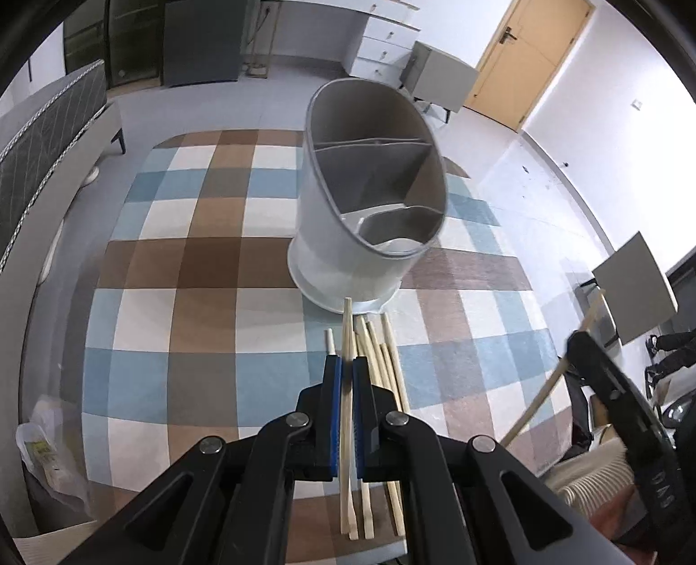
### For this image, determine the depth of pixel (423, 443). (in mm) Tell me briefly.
The estimated depth of pixel (423, 443) from the camera is 62 mm.

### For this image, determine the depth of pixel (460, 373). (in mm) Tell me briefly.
The estimated depth of pixel (460, 373) from the camera is 271 mm.

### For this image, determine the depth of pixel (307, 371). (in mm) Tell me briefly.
The estimated depth of pixel (307, 371) from the camera is 234 mm.

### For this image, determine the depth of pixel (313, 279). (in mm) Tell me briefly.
The estimated depth of pixel (313, 279) from the camera is 234 mm.

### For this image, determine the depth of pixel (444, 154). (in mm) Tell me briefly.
The estimated depth of pixel (444, 154) from the camera is 1316 mm.

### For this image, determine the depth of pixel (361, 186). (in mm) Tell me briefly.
The estimated depth of pixel (361, 186) from the camera is 207 mm.

